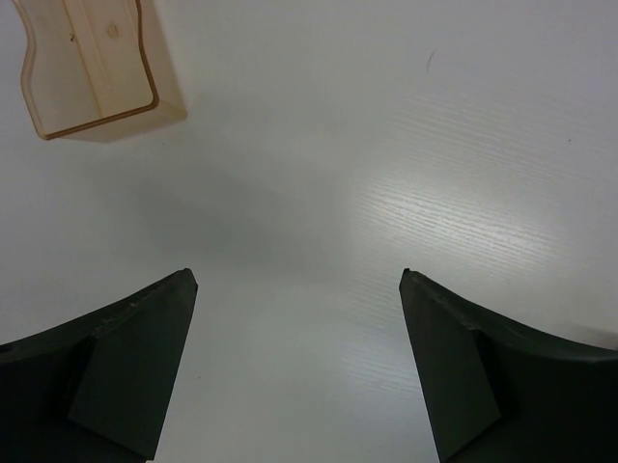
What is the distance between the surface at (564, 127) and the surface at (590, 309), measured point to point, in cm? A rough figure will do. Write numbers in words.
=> fifteen centimetres
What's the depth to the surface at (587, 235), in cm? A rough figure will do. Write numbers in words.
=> thirty centimetres
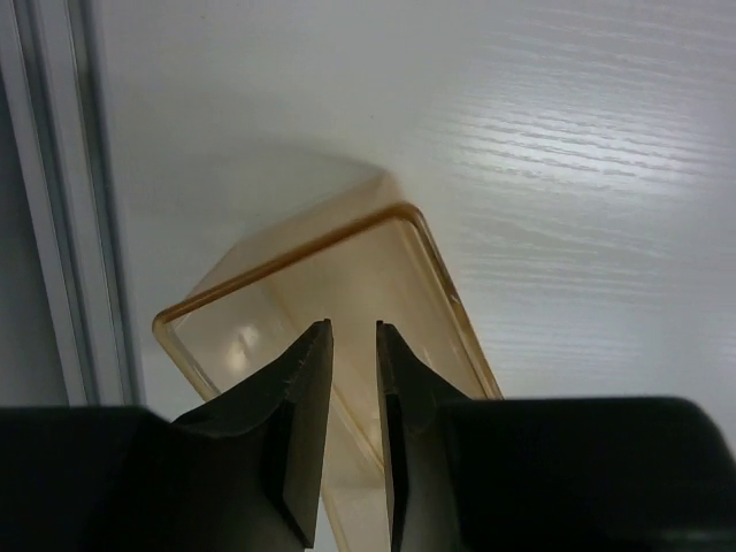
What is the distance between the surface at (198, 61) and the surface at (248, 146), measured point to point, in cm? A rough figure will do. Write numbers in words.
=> three centimetres
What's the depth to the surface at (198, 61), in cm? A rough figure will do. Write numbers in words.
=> fifteen centimetres
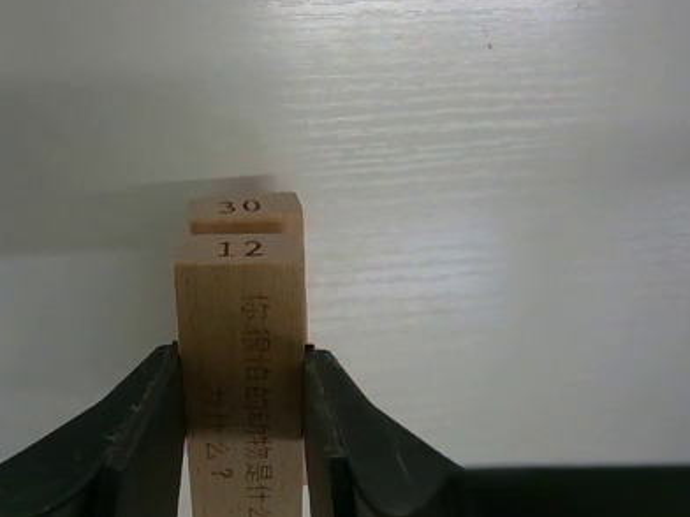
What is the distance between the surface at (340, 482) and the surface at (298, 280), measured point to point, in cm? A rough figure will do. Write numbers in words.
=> six centimetres
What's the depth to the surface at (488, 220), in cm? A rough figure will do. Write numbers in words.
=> nineteen centimetres
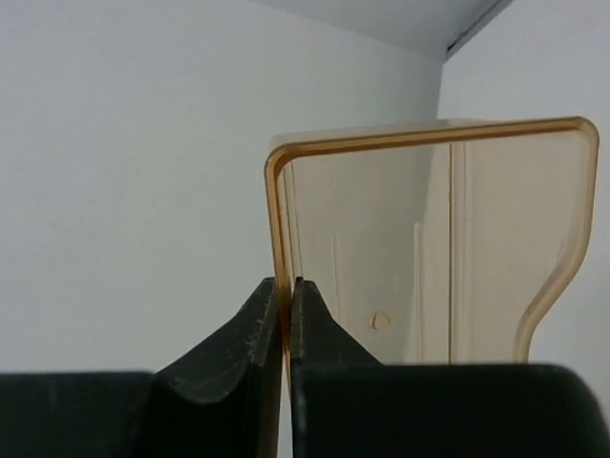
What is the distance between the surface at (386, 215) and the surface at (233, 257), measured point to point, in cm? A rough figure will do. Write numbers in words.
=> fifty-four centimetres
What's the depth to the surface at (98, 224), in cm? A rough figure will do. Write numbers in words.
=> sixty-three centimetres
